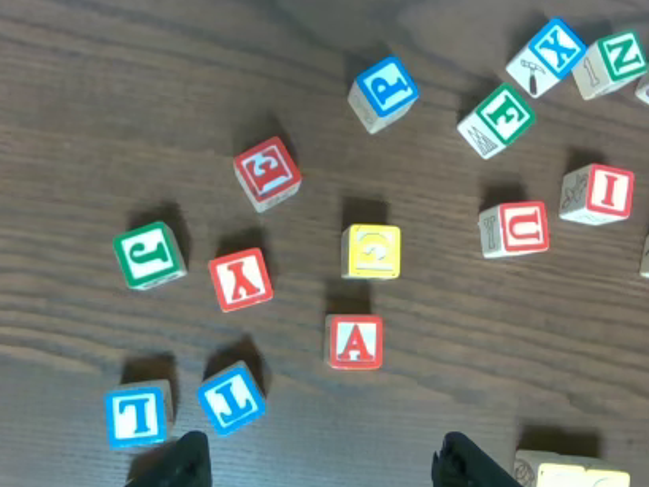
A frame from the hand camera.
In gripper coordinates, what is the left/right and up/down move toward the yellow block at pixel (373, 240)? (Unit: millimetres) Move the gripper 32 millimetres to the right and 40 millimetres down.
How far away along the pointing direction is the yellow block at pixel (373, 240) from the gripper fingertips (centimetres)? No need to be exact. 21 centimetres ahead.
